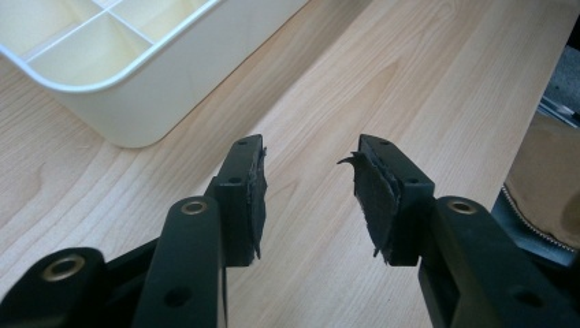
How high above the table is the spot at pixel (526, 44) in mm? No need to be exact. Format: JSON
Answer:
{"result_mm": 0}
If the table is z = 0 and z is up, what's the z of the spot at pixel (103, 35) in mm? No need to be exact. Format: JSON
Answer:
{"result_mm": 39}
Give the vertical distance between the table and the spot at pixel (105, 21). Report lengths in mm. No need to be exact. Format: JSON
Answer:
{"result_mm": 45}
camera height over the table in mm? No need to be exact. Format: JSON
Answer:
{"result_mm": 194}
